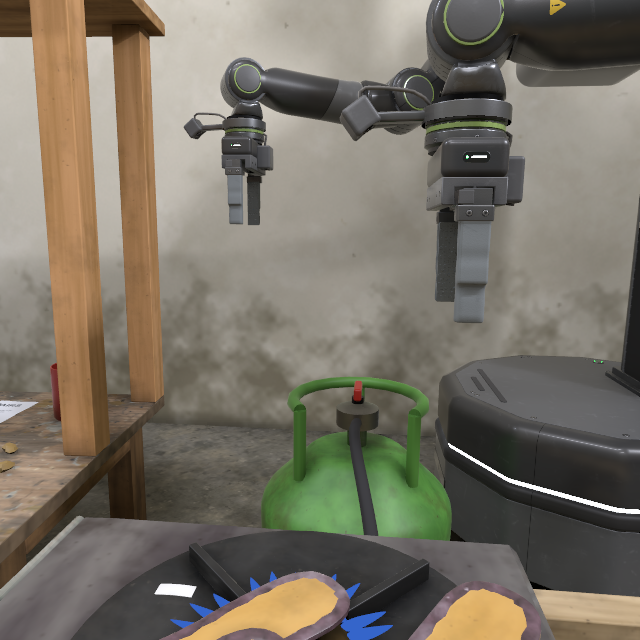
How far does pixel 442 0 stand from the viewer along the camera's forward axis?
379 millimetres

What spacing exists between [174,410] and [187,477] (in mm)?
331

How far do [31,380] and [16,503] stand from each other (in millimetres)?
1044

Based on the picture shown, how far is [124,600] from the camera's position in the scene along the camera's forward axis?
0.319 m

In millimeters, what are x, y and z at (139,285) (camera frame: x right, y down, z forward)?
(-273, -52, 788)

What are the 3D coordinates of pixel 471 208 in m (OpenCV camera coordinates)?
(0.105, -0.077, 0.362)

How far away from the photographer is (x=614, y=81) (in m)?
0.888

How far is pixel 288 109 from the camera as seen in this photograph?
0.847m

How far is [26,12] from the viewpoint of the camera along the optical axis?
0.692 metres

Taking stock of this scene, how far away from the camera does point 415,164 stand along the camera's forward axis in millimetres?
1238

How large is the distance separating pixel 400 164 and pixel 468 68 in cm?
88.6

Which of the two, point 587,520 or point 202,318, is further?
point 202,318

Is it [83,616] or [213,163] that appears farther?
[213,163]

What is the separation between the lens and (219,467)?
115.5 centimetres

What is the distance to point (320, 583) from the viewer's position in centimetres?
31.0

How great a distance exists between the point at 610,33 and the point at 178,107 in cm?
110.7

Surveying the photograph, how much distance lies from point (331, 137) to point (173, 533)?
1.052 metres

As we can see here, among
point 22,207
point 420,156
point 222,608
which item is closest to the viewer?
point 222,608

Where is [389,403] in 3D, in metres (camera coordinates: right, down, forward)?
(0.179, 0.215, 1.342)

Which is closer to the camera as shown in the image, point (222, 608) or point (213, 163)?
point (222, 608)

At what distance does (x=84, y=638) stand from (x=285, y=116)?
3.839 feet

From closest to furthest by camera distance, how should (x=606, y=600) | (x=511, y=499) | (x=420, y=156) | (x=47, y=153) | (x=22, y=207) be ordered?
(x=606, y=600) → (x=47, y=153) → (x=511, y=499) → (x=420, y=156) → (x=22, y=207)

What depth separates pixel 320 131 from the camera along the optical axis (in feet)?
4.094
